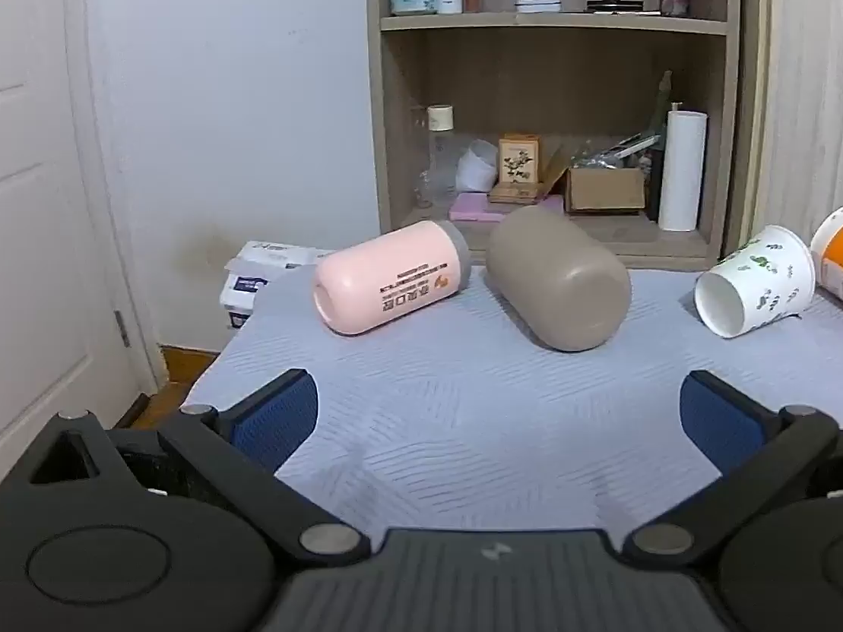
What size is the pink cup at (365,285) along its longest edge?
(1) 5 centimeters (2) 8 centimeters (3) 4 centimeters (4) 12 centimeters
(4) 12 centimeters
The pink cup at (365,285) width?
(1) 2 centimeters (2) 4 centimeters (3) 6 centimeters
(3) 6 centimeters
